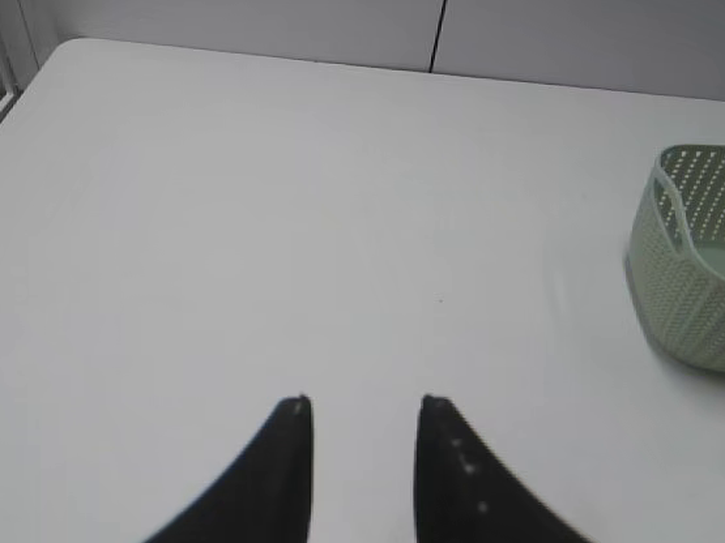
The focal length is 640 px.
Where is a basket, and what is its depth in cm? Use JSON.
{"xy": [704, 281], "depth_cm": 33.5}
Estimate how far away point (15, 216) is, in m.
0.466
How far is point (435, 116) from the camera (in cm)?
57.9
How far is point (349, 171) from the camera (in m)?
0.515
